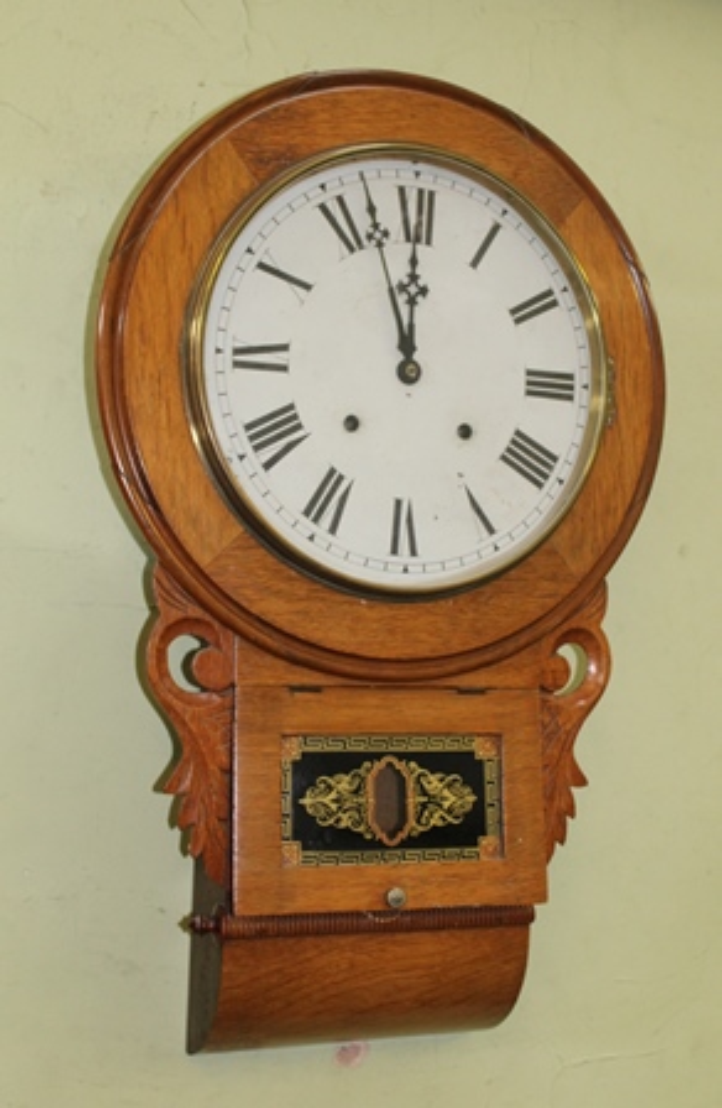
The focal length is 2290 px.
What's the z-distance of the curved wooden base at (x=354, y=980) from the camera? No need to be exact. The distance between the camera and the curved wooden base at (x=354, y=980) comes out to 155 cm.
Guess how far the white enamel dial at (x=396, y=372) is from the lens. No need to be exact. The depth of the white enamel dial at (x=396, y=372) is 160 cm.
how far the decorative inlaid panel at (x=391, y=800) from the oak clock case at (x=372, y=532)
No need to be exact. Straight-line distance, the decorative inlaid panel at (x=391, y=800) to the oak clock case at (x=372, y=532): 18 cm.
Range to the carved wooden scroll at (x=196, y=720)? No need to be exact. Seen from the camera, the carved wooden scroll at (x=196, y=720) lies at a depth of 153 cm.
If I'm looking through this camera, how far away is the surface at (x=475, y=765)? No need to be exact. The surface at (x=475, y=765) sits 158 cm from the camera.
Give the 3D distance separating the white enamel dial at (x=396, y=372) and the surface at (x=589, y=612). No need to be exact. The distance from the white enamel dial at (x=396, y=372) to the surface at (x=589, y=612) is 22 cm.
Tell me the distance from the viewpoint to the decorative inlaid panel at (x=391, y=800). No need to be exact. The range from the camera to the decorative inlaid panel at (x=391, y=800) is 157 cm.
what depth is the oak clock case at (x=372, y=532) at
No need to be exact. The camera sees the oak clock case at (x=372, y=532) at a depth of 157 cm.
